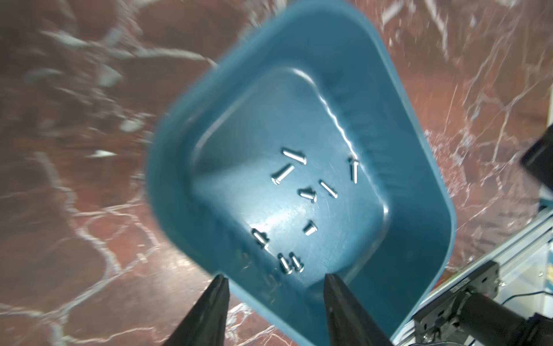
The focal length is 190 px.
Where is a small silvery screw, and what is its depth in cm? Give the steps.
Location: (287, 269)
Edge pixels: (278, 253), (289, 273)
Apparent span = √((289 - 278)² + (273 - 253)²) = 23 px
True span ≈ 2.4 cm
Distance from the camera = focal length · true span / apparent span = 190 · 2.4 / 23 = 19.8 cm
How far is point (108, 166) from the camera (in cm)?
13.8
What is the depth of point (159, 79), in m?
0.141
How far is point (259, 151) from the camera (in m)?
0.170
